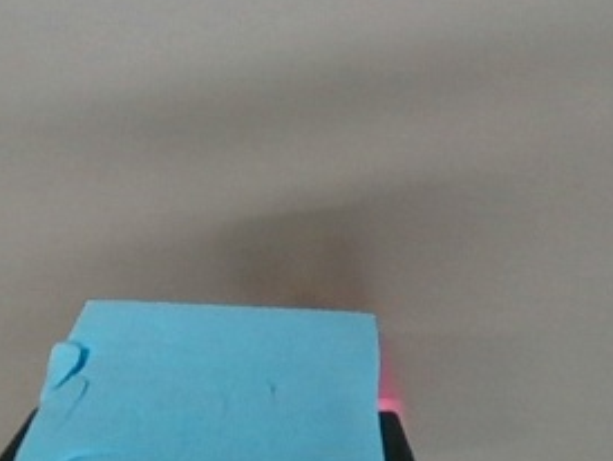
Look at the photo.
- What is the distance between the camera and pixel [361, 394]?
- approx. 153 millimetres
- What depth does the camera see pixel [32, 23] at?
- approx. 366 millimetres
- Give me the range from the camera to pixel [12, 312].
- approx. 415 millimetres
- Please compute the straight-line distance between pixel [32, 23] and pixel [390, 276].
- approx. 203 millimetres
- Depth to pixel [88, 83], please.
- approx. 378 millimetres
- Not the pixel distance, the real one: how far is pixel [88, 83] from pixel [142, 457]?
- approx. 273 millimetres
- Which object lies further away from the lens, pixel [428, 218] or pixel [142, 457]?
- pixel [428, 218]
